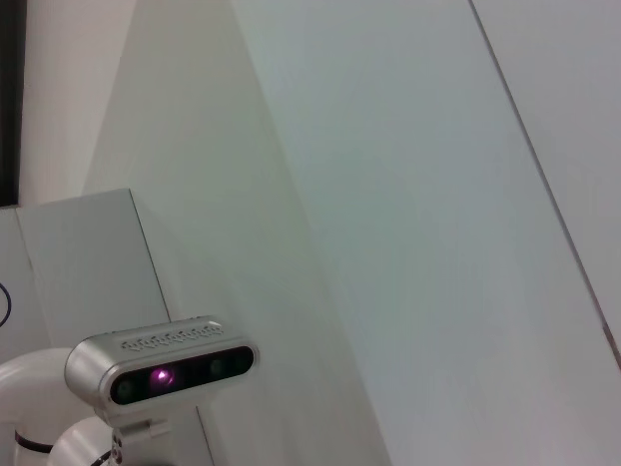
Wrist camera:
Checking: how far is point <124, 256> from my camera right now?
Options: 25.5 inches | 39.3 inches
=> 39.3 inches
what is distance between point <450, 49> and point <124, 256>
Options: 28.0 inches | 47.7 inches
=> 28.0 inches
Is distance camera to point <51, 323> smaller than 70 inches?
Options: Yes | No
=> Yes
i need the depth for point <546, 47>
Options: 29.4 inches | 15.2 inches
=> 15.2 inches
